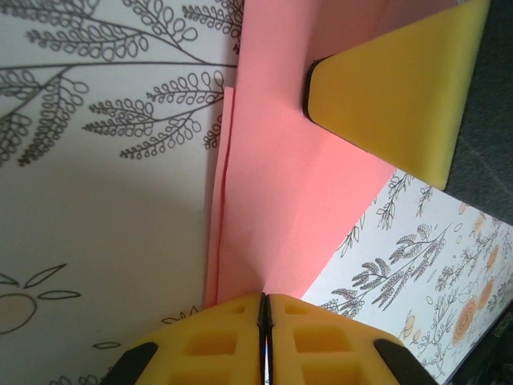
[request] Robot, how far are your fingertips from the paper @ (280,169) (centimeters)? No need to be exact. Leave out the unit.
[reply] 4
